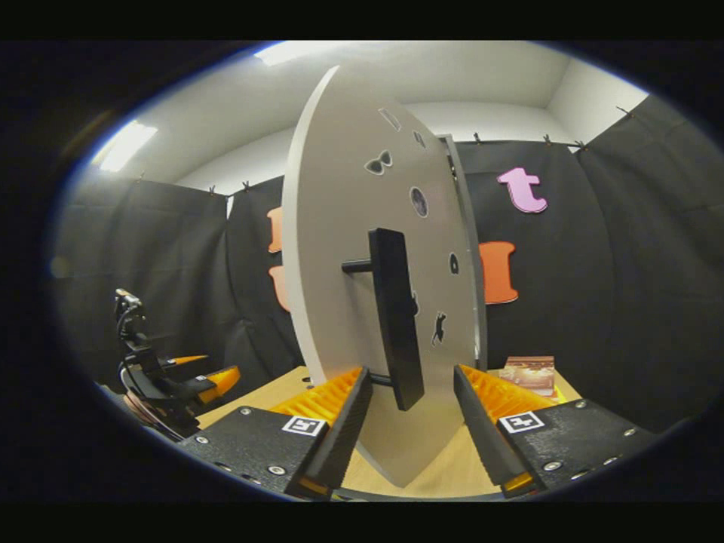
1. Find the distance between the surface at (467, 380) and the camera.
It's roughly 4.3 inches from the lens.
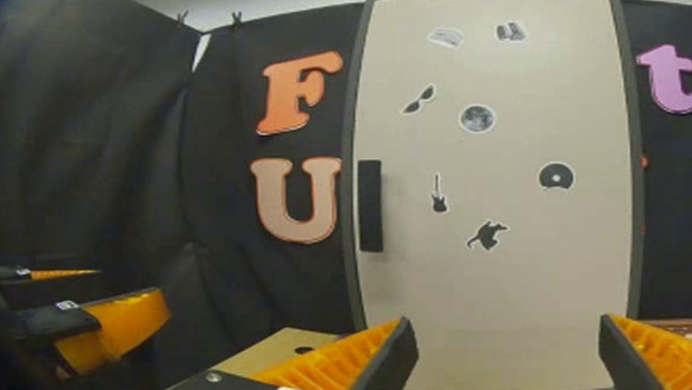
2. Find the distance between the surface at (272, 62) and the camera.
It's roughly 40.2 inches from the lens.
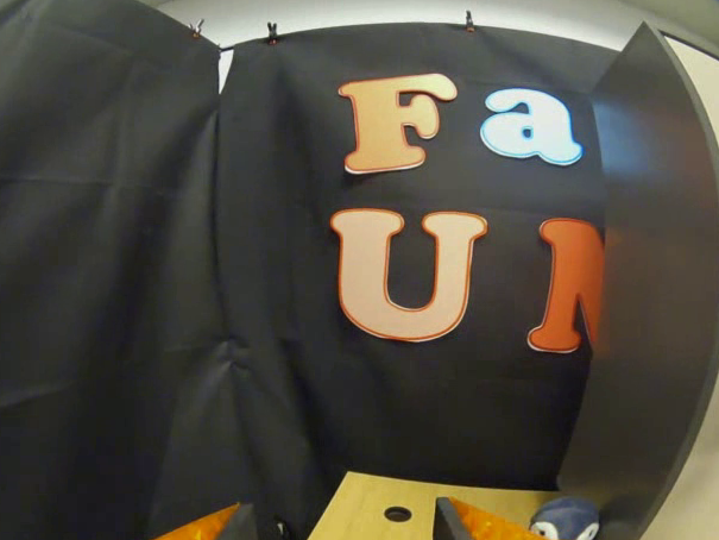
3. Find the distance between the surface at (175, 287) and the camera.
It's roughly 29.7 inches from the lens.
